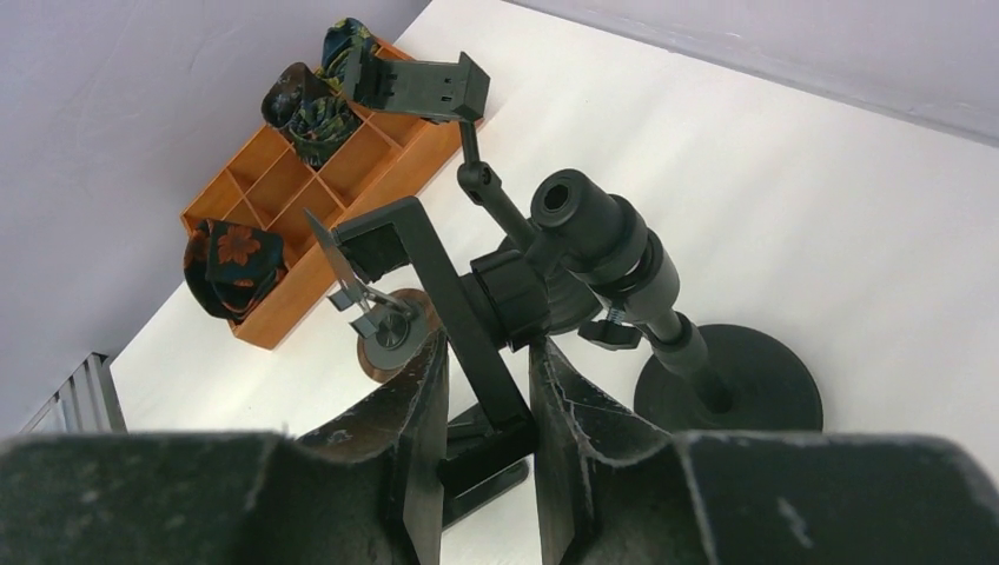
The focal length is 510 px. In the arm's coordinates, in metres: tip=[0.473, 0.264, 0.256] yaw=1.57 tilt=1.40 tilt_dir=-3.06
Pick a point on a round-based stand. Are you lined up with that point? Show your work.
Round-based stand: pixel (761, 370)
Spot straight below the gripper: (491, 341)
Error right in the image ≈ 0.086 m
Error up in the image ≈ 0.049 m, ignoring height (the point only appears below the landing spot because of the viewpoint)
Image right, in the arm's axes = (cos(yaw), sin(yaw)) = (cos(1.57), sin(1.57)) = (0.001, 1.000)
Image up, in the arm's axes = (-sin(yaw), cos(yaw)) = (-1.000, 0.001)
Move = error right · image right + error up · image up = 0.086 · (0.001, 1.000) + 0.049 · (-1.000, 0.001) = (-0.049, 0.086) m
Goal = tip + move = (0.473, 0.264) + (-0.049, 0.086) = (0.424, 0.350) m
Length of the move = √((-0.049)² + 0.086²) = 0.099 m
Lined up (within 0.02 m)? 0.099 ≥ 0.02, so no
